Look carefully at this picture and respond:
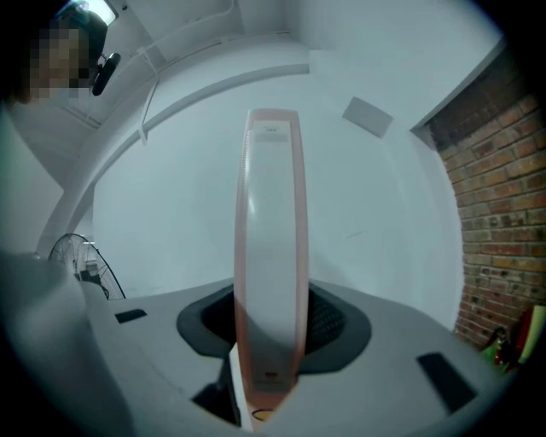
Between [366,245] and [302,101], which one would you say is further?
[302,101]

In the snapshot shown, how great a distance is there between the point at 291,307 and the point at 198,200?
0.597 m

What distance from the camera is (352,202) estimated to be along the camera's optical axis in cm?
48.9

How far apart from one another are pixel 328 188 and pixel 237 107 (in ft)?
2.170

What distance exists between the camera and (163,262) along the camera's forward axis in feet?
1.682

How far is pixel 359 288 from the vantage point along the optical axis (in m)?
0.444

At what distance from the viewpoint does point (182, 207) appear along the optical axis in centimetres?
53.5

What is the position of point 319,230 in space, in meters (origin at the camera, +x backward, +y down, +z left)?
(-0.485, 0.060, -0.179)

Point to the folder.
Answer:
(270,255)

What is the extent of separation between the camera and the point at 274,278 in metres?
0.068

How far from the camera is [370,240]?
466 millimetres

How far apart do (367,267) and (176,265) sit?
86.2 centimetres

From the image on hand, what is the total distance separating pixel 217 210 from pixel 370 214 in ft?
2.160

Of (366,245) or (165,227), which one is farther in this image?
(165,227)

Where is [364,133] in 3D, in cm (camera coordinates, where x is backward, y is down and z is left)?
(-52.2, -42.7, -47.5)

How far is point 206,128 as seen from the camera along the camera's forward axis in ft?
1.902

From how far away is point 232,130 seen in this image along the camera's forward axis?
0.565 m

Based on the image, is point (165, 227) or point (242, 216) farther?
point (165, 227)
